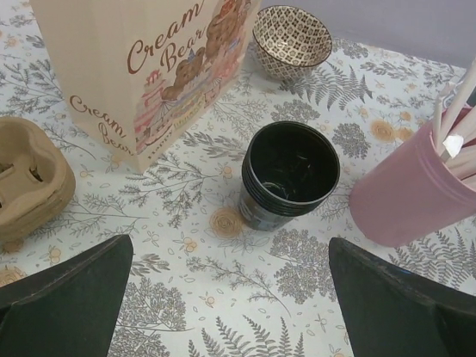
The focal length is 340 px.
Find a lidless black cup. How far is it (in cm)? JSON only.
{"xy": [292, 167], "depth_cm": 36.9}
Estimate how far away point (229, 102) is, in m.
0.479
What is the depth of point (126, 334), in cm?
34.3
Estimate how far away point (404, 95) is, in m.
0.549
